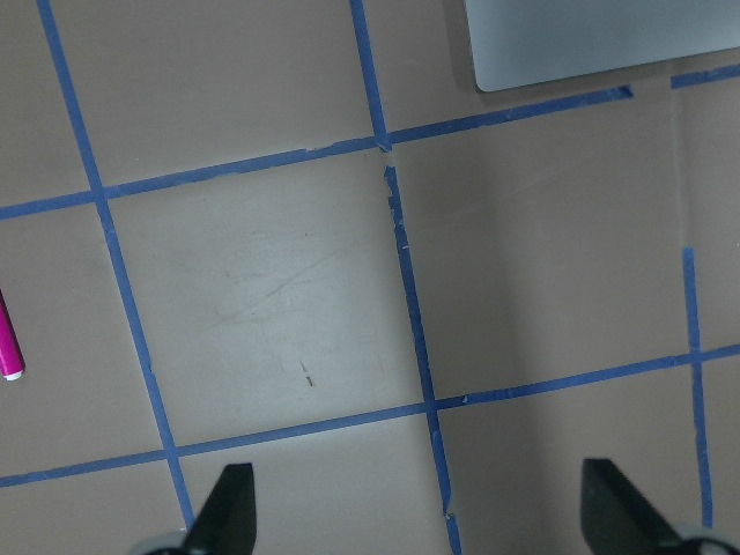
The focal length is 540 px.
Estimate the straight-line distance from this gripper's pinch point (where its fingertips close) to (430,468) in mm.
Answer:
363

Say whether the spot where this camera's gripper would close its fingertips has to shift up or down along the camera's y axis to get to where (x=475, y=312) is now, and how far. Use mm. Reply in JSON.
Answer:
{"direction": "up", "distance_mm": 28}

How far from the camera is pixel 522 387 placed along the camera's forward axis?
0.486m

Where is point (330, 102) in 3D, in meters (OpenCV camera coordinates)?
(-0.035, -0.144, 0.434)

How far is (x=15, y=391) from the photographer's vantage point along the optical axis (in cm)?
47.9

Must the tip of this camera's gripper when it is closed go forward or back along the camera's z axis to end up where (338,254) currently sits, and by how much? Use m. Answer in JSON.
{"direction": "forward", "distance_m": 0.299}

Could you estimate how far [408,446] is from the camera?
0.496 meters

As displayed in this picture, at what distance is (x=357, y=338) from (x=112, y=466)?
0.258 metres

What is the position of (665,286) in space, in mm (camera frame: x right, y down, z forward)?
(256, 6, 469)

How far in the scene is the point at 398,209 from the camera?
0.453 metres

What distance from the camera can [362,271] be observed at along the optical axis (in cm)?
46.3

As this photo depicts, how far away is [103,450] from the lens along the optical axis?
49.2cm

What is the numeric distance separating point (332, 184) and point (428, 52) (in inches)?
5.11

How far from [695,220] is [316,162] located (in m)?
0.326

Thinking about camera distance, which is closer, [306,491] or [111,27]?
[111,27]

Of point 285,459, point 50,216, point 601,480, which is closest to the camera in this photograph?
point 601,480

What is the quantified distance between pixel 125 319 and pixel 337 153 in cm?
23.4

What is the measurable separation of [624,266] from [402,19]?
278mm

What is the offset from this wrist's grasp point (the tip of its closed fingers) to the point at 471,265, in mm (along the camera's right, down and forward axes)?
(72, -70, 303)

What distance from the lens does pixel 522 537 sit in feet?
1.695

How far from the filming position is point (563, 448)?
0.499m

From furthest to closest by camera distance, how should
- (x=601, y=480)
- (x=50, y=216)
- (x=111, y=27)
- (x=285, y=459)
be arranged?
(x=285, y=459)
(x=50, y=216)
(x=111, y=27)
(x=601, y=480)

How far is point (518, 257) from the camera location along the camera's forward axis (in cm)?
46.2

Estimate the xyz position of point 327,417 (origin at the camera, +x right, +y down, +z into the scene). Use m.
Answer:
(-0.041, 0.126, 0.489)

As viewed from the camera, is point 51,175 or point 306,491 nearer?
point 51,175
